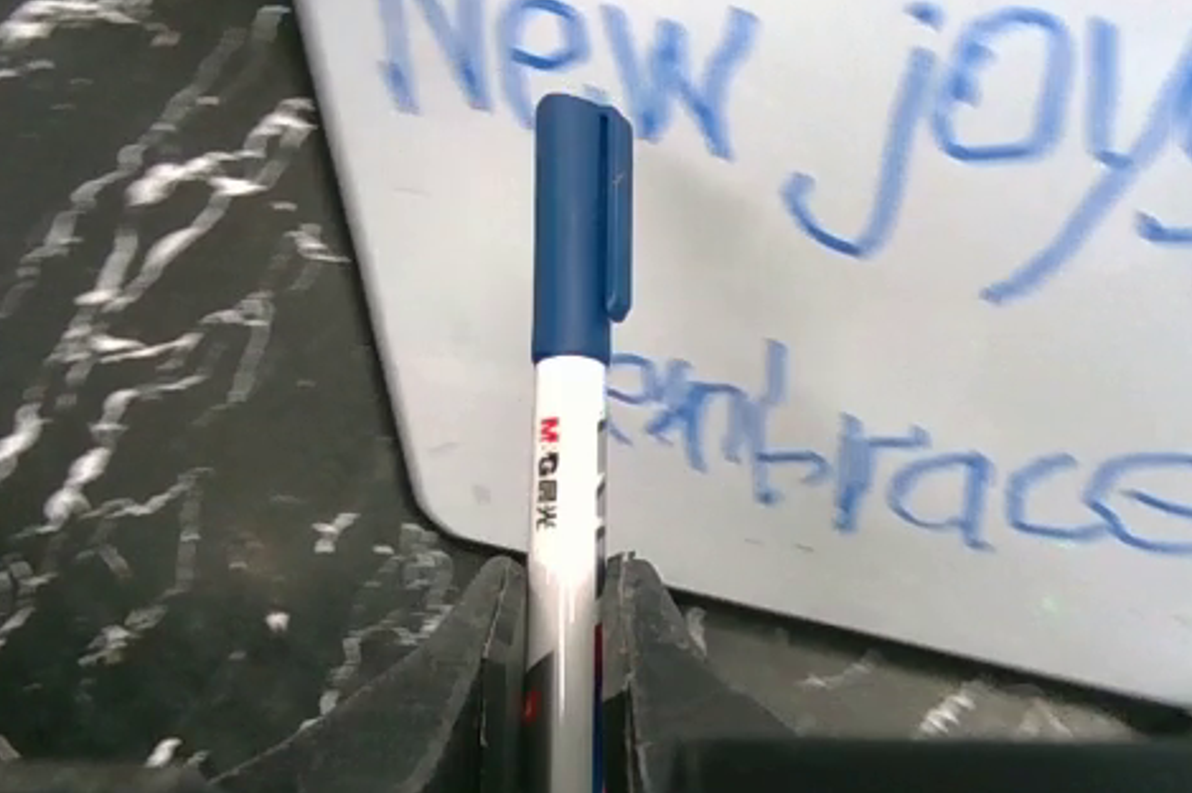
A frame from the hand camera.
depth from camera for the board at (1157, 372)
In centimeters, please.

22

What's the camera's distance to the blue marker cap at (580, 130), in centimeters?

15

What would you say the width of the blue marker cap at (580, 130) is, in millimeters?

13

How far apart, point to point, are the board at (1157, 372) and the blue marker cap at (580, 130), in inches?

5

